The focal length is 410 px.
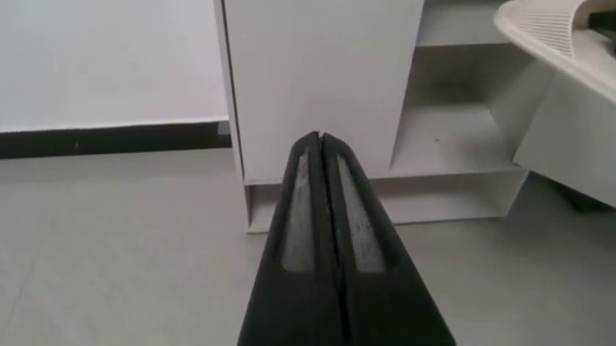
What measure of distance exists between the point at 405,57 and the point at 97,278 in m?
0.642

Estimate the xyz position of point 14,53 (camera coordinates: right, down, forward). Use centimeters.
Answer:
(-58.4, -23.8, 77.0)

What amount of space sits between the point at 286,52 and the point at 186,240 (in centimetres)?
43.1

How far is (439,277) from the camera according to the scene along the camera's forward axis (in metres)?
0.752

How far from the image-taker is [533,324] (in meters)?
0.697

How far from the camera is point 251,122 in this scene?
0.611m

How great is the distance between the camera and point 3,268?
726 mm

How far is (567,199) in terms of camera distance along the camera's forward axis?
2.913ft

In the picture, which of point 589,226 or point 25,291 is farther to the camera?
point 589,226

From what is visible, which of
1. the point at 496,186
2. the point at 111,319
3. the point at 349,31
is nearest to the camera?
the point at 349,31

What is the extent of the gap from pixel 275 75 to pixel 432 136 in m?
0.369

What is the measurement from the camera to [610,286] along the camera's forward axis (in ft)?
2.471

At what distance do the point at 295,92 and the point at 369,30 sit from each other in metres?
0.131

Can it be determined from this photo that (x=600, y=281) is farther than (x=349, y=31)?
Yes

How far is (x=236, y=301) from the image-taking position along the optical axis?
701 mm

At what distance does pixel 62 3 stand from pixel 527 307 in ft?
3.254

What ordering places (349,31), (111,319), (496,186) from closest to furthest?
(349,31) < (111,319) < (496,186)

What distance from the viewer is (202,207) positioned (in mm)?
838

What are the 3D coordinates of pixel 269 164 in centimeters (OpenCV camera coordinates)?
(-6.6, -1.4, 67.4)

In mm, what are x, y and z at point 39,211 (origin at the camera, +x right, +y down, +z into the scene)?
(-558, 80, 816)

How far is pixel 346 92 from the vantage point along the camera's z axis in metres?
0.600

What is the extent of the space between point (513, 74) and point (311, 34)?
422 millimetres
